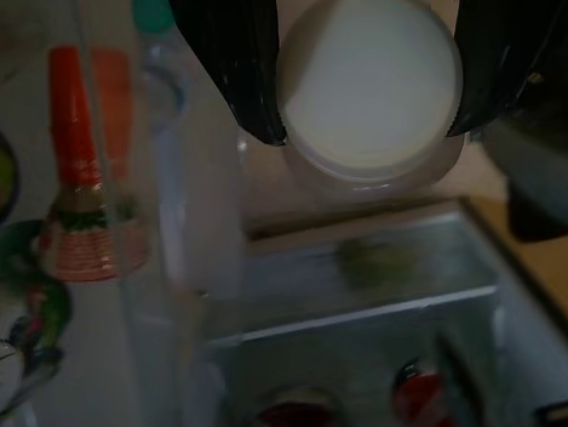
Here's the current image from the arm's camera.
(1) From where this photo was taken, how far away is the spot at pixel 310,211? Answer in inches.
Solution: About 36.0 in.
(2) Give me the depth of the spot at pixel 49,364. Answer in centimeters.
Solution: About 23.8 cm.
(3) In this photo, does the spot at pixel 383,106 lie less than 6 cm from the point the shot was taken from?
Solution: No.
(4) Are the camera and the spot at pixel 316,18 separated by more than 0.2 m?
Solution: No.
